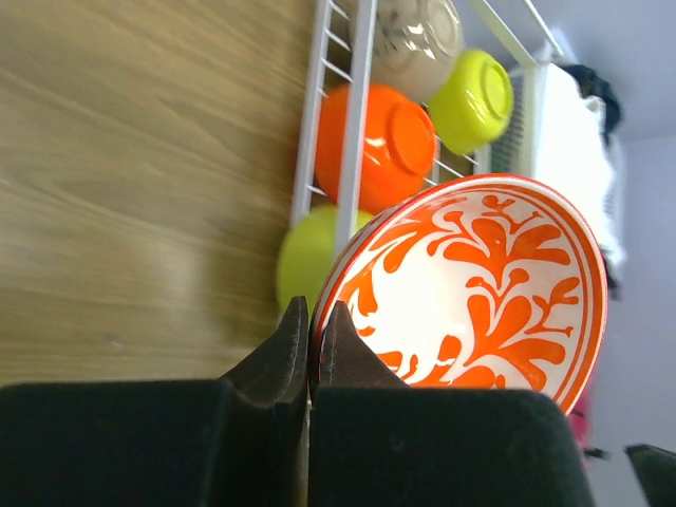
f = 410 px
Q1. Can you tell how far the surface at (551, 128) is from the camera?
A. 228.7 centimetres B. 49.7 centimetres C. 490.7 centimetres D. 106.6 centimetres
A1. B. 49.7 centimetres

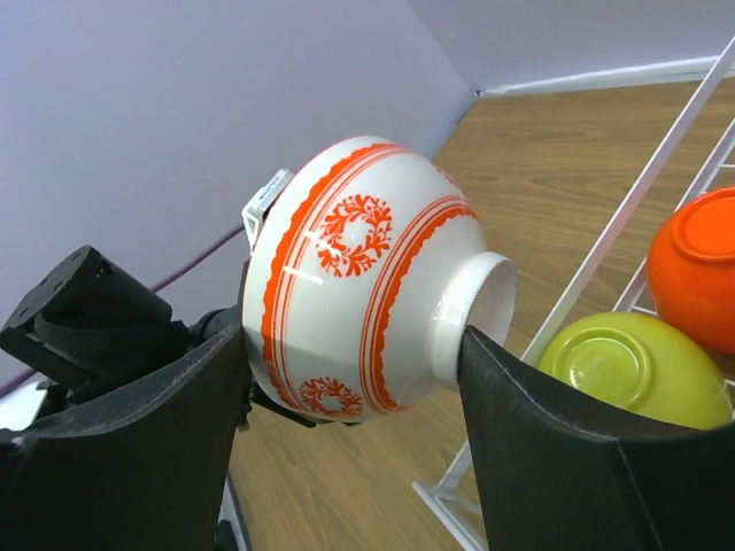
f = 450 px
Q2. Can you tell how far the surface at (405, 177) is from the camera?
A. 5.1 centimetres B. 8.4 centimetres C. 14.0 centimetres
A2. C. 14.0 centimetres

